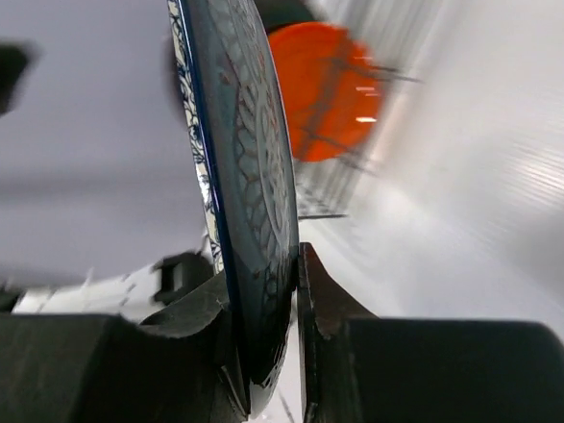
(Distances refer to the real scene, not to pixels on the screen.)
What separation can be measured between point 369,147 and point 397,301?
6.82 inches

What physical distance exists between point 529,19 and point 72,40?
630 millimetres

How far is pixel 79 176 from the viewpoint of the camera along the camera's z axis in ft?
2.30

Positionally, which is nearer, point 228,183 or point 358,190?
point 228,183

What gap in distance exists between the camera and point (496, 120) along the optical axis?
29.7 cm

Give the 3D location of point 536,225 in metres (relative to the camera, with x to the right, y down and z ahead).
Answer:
(0.179, 0.010, 0.257)

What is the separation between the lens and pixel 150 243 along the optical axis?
813mm

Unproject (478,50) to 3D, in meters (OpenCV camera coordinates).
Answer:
(0.174, -0.143, 0.323)

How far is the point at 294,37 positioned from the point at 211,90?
35.2 centimetres

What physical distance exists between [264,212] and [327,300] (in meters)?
0.03

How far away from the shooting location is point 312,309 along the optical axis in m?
0.08

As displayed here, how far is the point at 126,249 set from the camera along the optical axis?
801 mm

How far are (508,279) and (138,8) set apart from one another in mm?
651

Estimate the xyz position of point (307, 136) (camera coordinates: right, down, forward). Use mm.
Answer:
(30, -87, 433)

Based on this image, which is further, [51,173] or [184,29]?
[51,173]

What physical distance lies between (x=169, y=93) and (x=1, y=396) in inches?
28.28

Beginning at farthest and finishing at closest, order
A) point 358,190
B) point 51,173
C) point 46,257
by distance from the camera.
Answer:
point 46,257
point 51,173
point 358,190

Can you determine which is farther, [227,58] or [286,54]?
[286,54]

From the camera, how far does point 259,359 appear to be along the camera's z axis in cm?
9.7

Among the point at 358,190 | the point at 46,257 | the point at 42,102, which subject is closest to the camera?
the point at 358,190

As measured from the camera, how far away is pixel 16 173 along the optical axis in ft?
2.19

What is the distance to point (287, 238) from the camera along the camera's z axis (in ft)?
0.38

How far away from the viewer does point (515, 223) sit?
0.27m
